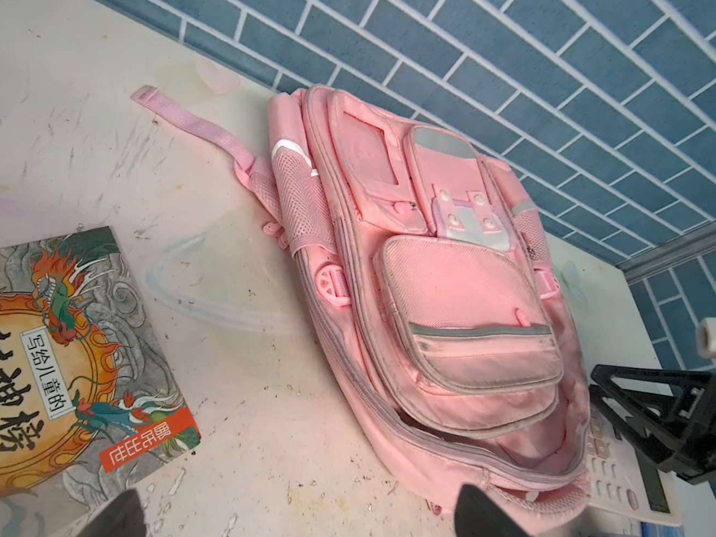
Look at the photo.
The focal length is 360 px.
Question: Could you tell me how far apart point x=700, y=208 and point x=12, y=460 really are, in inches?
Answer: 37.4 inches

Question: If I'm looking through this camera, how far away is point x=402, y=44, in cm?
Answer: 46.7 centimeters

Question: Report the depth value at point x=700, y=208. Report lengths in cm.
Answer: 72.0 centimeters

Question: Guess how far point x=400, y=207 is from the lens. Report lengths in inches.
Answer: 15.6 inches

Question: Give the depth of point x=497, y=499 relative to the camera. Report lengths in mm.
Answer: 280 millimeters

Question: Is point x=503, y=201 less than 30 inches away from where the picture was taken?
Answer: yes

